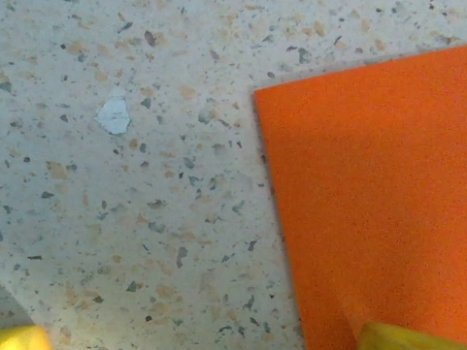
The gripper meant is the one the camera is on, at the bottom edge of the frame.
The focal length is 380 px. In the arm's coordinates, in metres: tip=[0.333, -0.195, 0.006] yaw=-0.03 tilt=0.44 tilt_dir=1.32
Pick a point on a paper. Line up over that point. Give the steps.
Paper: at (397, 186)
Spot straight below the gripper: (198, 342)
Gap right in the picture ≈ 0.049 m
Gap up in the picture ≈ 0.038 m
Picture right, in the arm's axes = (cos(yaw), sin(yaw)) = (cos(-0.03), sin(-0.03)) = (1.000, -0.030)
Picture up, in the arm's axes = (-sin(yaw), cos(yaw)) = (0.030, 1.000)
Move = gap right × picture right + gap up × picture up = 0.049 × (1.000, -0.030) + 0.038 × (0.030, 1.000) = (0.050, 0.037) m
Target = tip + move = (0.333, -0.195) + (0.050, 0.037) = (0.383, -0.158) m
Distance to move = √(0.050² + 0.037²) = 0.062 m
Lined up before the move (within 0.02 m)? 0.062 ≥ 0.02, so no
